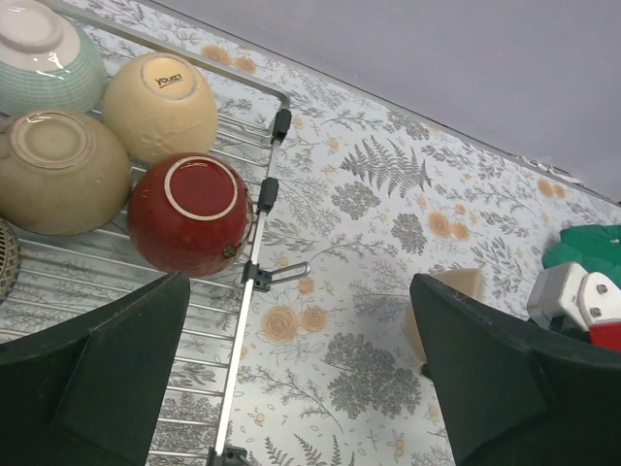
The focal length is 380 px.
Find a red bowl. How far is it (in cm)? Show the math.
Location: (190, 204)
Opposite edges: (130, 202), (250, 225)
Apparent size = sqrt((250 - 130)^2 + (225 - 202)^2) = 122 px
Real size ≈ 10.3 cm
Distance from the camera = focal length * real size / apparent size = 380 * 10.3 / 122 = 32.1 cm
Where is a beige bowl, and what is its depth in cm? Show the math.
Location: (160, 111)
Opposite edges: (104, 118), (212, 95)
Apparent size = sqrt((212 - 104)^2 + (118 - 95)^2) = 110 px
Real size ≈ 10.0 cm
Distance from the camera = focal length * real size / apparent size = 380 * 10.0 / 110 = 34.5 cm
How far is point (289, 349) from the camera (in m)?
0.402
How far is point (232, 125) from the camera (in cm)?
47.3
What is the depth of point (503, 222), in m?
0.609
